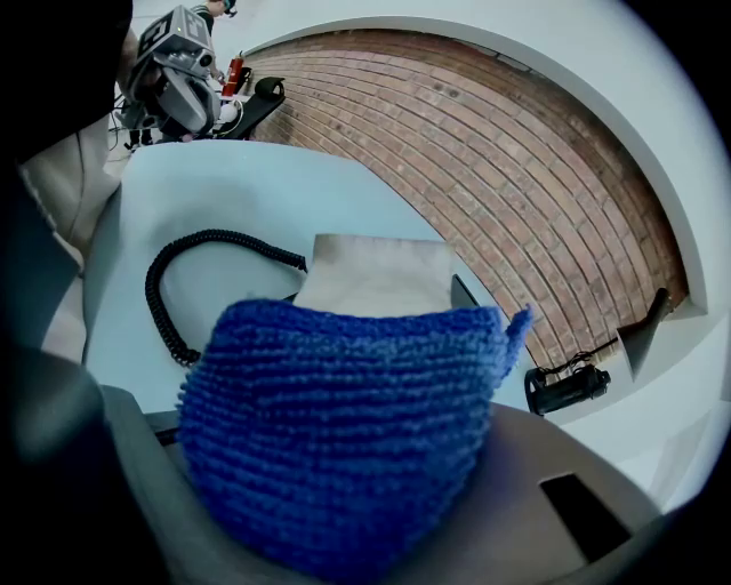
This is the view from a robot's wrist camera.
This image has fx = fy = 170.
The spot at (424, 214) lies at roughly 60 cm from the camera.
In the depth comparison of the spot at (471, 256) and the spot at (255, 249), the closer one is the spot at (255, 249).
The vector from the spot at (497, 168) to the spot at (471, 256) has a length of 30 cm.
The distance from the spot at (255, 249) to the spot at (238, 245) is 2 cm.
The distance between the lens and the spot at (497, 168) is 39 cm.
Looking through the camera, the spot at (462, 278) is about 45 cm away.
